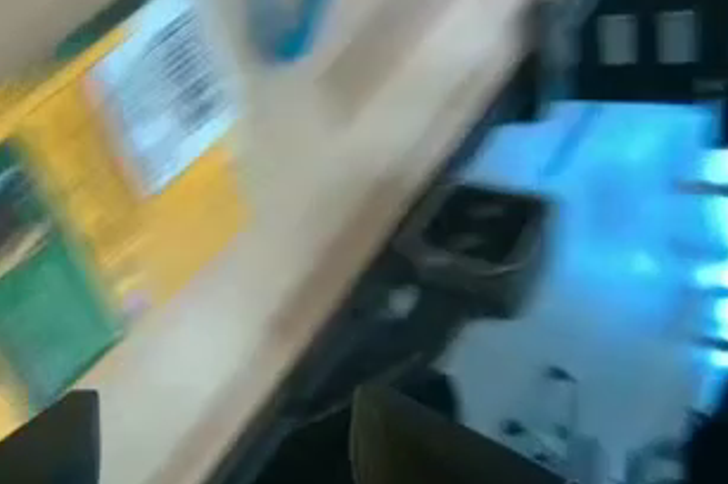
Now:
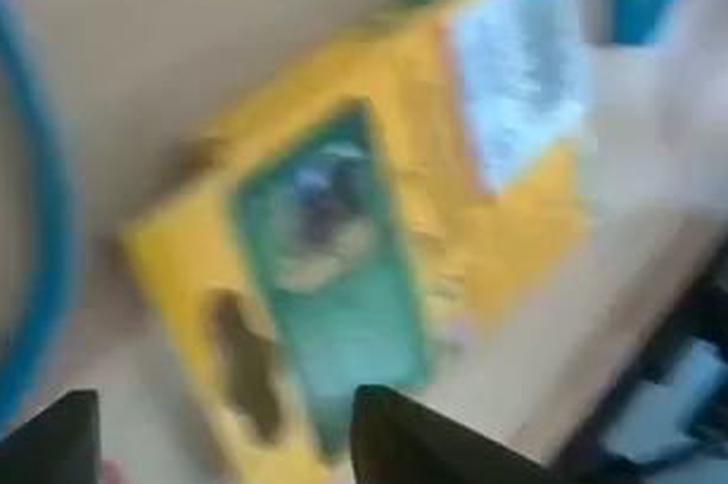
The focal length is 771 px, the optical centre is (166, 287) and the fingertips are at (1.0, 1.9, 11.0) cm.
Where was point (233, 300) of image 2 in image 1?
out of view
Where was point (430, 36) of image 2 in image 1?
[77, 82]
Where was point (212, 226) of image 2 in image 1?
out of view
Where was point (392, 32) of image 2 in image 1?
[40, 83]
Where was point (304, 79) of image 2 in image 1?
out of view
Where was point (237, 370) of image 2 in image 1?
out of view
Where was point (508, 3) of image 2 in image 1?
[149, 48]
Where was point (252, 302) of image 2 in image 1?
out of view
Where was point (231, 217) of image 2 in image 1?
out of view
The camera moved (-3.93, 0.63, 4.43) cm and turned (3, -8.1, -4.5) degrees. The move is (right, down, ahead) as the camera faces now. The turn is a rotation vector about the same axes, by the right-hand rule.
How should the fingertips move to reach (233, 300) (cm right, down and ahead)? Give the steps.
Same point in image 1: out of view, so can't triangulate
Depth by eye: about 12.5 cm
Right of the camera = (x - centre x) * depth / focal length = (233 - 166) * 12.5 / 771 = 1.1 cm
Down from the camera = (y - centre y) * depth / focal length = (300 - 287) * 12.5 / 771 = 0.2 cm
Offset = (right, down, depth) - fingertips = (1.1, 0.2, 12.5) - (1.0, 1.9, 11.0) = (0.1, -1.7, 1.5) cm
Would closing now pinch that exact spot? no
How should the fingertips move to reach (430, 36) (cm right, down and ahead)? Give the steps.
Same point in image 1: (77, 82)
Lens distortion: small
Without the rotation = (77, 82) rotated by (-3, 8.1, 4.5) degrees = (201, 124)
Parallax in x = 201 - 430 = -229 px
Pixels from centre = 201 - 166 = 35 px
Depth = (focal length * move right - pixels from centre * move ahead) / parallax = (771 * (-3.93) - 35 * 4.43) / (-229) = (-3030.03 - 155.05) / (-229) = -3185.08 / (-229) = 13.9 cm
Right of the camera = (x - centre x) * depth / focal length = (430 - 166) * 13.9 / 771 = 4.8 cm
Down from the camera = (y - centre y) * depth / focal length = (36 - 287) * 13.9 / 771 = -4.5 cm
Offset = (right, down, depth) - fingertips = (4.8, -4.5, 13.9) - (1.0, 1.9, 11.0) = (3.8, -6.4, 2.9) cm
Would closing now pinch that exact spot? no
